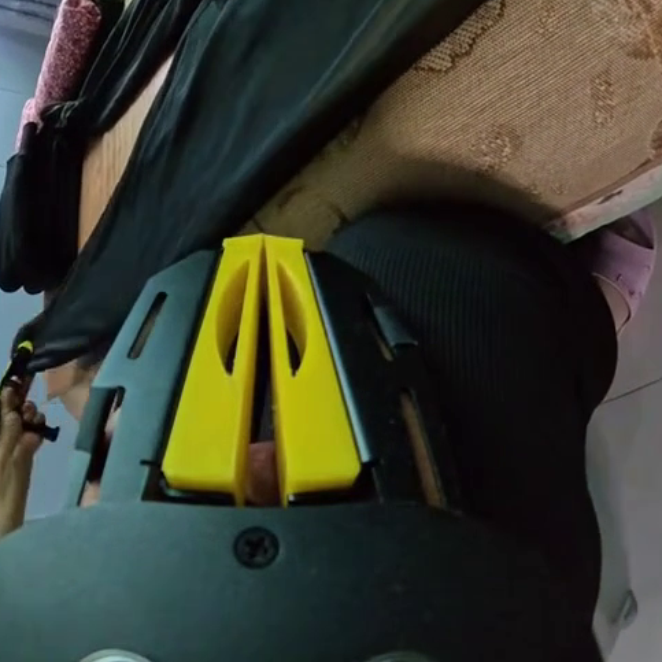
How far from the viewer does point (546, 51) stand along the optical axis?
0.121m

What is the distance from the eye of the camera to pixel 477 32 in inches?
4.88

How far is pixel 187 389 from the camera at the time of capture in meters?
0.073

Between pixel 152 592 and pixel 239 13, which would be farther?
pixel 239 13

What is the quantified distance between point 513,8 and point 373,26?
6.1 centimetres

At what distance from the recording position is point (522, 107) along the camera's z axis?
0.466 ft

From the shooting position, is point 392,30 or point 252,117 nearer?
point 392,30

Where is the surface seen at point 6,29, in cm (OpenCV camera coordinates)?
(-186.6, -170.4, 122.0)

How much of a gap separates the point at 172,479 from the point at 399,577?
4.0 cm

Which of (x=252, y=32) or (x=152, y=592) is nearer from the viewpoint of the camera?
(x=152, y=592)

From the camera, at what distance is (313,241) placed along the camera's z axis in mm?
226

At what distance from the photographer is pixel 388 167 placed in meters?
0.180

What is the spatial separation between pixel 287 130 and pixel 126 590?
185 millimetres

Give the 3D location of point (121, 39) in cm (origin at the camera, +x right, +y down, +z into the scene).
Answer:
(-29.9, -42.2, 39.5)

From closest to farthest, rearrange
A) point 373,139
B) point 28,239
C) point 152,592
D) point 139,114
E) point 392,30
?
point 152,592 < point 392,30 < point 373,139 < point 139,114 < point 28,239

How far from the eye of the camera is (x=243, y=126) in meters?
0.202

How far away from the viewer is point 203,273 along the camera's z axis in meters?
0.095

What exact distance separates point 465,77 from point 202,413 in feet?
0.539

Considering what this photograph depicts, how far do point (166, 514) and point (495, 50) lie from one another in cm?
18.8

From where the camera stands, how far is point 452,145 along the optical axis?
6.42 inches

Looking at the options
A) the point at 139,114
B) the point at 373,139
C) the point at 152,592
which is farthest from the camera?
the point at 139,114

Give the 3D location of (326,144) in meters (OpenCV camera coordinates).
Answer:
(0.000, -0.094, 0.181)

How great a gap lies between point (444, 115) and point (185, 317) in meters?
0.144
